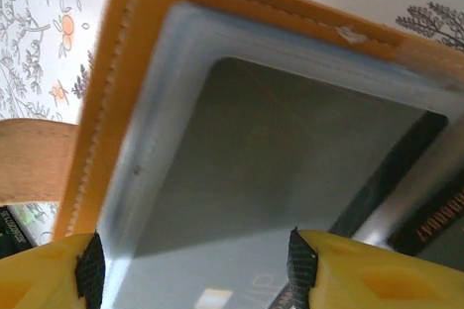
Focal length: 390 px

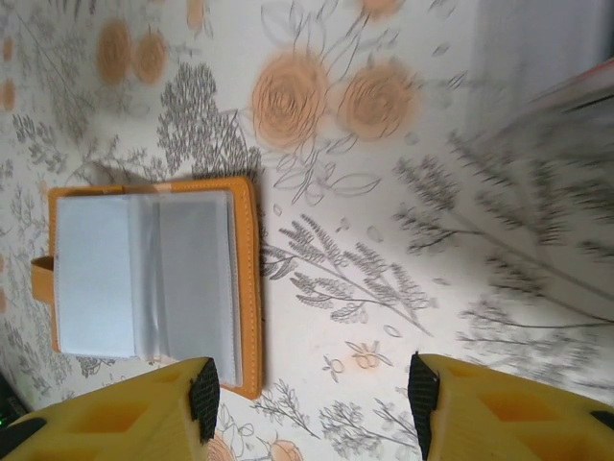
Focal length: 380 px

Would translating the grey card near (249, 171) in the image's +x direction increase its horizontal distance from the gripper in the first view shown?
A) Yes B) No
A) Yes

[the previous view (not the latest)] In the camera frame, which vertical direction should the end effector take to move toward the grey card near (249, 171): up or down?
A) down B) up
B) up

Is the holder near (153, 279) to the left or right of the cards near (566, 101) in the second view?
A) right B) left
B) left

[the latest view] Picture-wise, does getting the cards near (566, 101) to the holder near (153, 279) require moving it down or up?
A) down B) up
A) down

